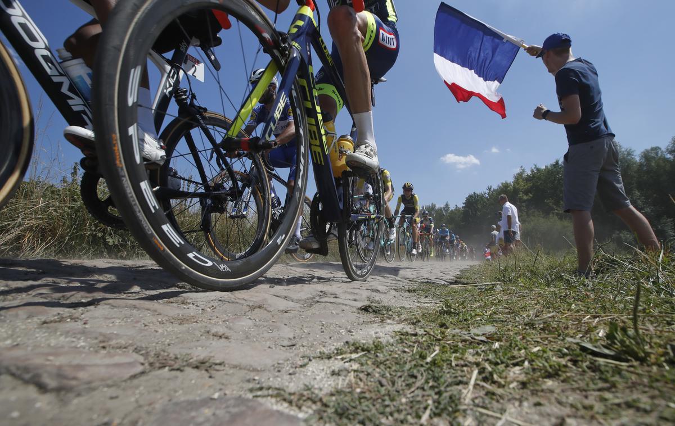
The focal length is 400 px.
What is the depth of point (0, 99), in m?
1.044
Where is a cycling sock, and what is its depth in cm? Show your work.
Location: (145, 112)
Opposite edges: (142, 87), (151, 136)
Size in the image = sqrt((151 - 142)**2 + (136 - 87)**2) = 50 px
Actual size ~ 14.5 cm
Distance = focal length * actual size / size in the image = 400 * 14.5 / 50 = 116.0 cm
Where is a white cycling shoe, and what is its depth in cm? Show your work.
Location: (144, 144)
Opposite edges: (63, 134), (165, 153)
Size in the image = sqrt((165 - 63)**2 + (153 - 134)**2) = 104 px
Actual size ~ 27.8 cm
Distance = focal length * actual size / size in the image = 400 * 27.8 / 104 = 106.9 cm
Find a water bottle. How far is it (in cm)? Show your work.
Location: (77, 73)
Opposite edges: (61, 48), (90, 102)
Size in the image = sqrt((90 - 61)**2 + (102 - 48)**2) = 61 px
Actual size ~ 17.9 cm
Distance = focal length * actual size / size in the image = 400 * 17.9 / 61 = 117.4 cm
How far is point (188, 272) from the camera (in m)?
0.998
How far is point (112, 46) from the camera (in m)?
0.879
